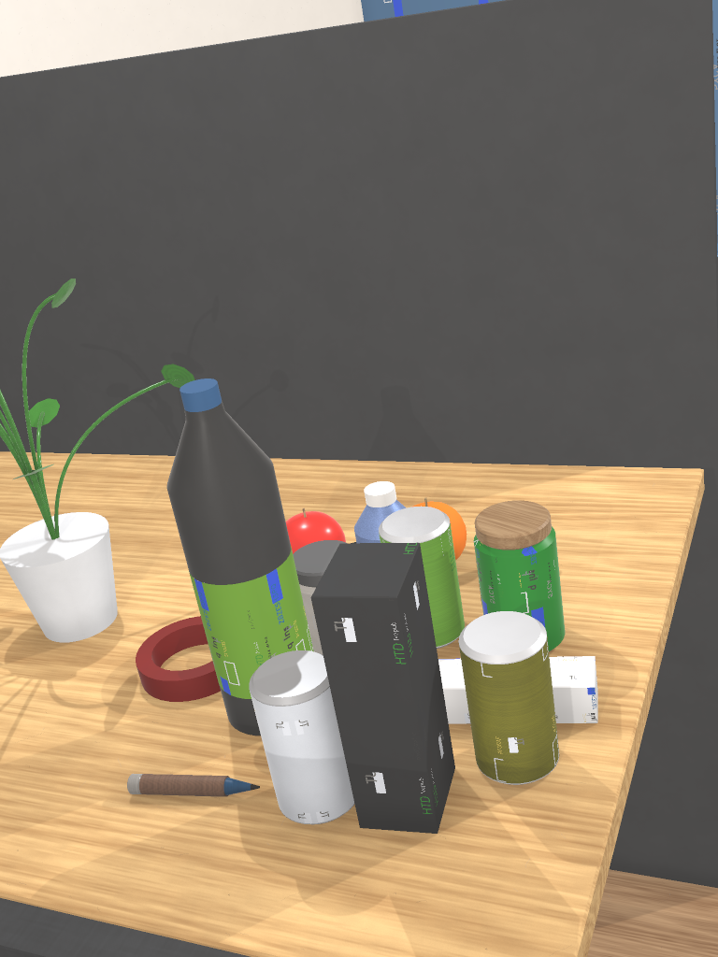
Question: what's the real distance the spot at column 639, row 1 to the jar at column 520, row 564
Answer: That's roughly 61.8 cm.

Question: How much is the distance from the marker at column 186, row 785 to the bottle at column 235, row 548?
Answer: Looks like 19.9 cm.

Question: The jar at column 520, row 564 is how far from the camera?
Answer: The camera is 94.1 cm from the jar at column 520, row 564.

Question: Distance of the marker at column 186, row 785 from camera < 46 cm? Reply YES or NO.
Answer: NO

